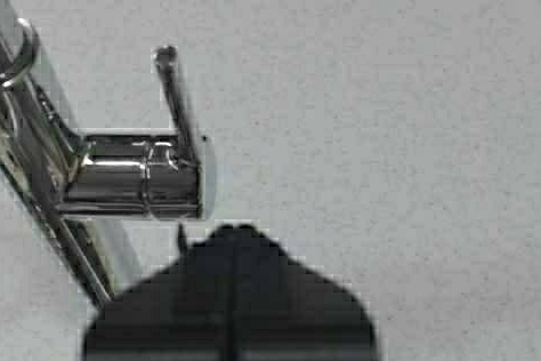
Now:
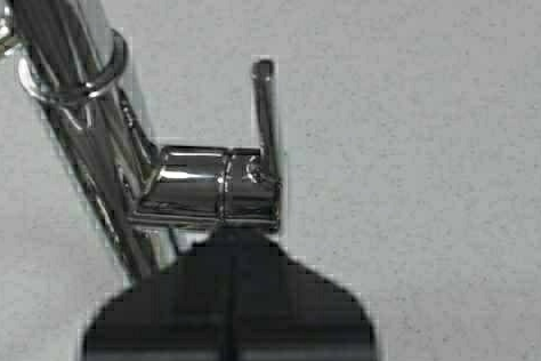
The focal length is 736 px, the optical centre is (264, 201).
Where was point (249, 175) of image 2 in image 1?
[169, 161]
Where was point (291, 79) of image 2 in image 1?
[240, 68]
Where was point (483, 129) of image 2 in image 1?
[427, 112]
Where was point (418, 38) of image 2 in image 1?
[364, 24]
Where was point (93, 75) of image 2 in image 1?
[3, 66]
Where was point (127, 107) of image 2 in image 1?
[44, 98]
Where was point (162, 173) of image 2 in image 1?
[85, 161]
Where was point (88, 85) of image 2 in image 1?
[1, 75]
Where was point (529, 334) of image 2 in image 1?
[470, 310]
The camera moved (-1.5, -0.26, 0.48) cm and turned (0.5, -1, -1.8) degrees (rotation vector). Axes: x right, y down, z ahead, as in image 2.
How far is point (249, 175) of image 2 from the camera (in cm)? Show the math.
Match in image 1: (169, 161)
Lens distortion: small
With the camera's turn undone = (169, 161) rotated by (-0.5, 1, 1.8) degrees = (183, 165)
Parallax in x = 183 - 249 = -66 px
Pixels from centre = 183 - 264 = -81 px
Depth = (focal length · move right - pixels from centre · move ahead) / parallax = (736 · (-1.5) - (-81) · 0.48) / (-66) = (-1104 - (-38.88)) / (-66) = -1065.12 / (-66) = 16.1 cm
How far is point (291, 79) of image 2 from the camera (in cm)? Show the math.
Match in image 1: (240, 68)
Lens distortion: small
With the camera's turn undone = (240, 68) rotated by (-0.5, 1, 1.8) degrees = (257, 74)
Parallax in x = 257 - 291 = -34 px
Pixels from centre = 257 - 264 = -7 px
Depth = (focal length · move right - pixels from centre · move ahead) / parallax = (736 · (-1.5) - (-7) · 0.48) / (-34) = (-1104 - (-3.36)) / (-34) = -1100.64 / (-34) = 32.4 cm
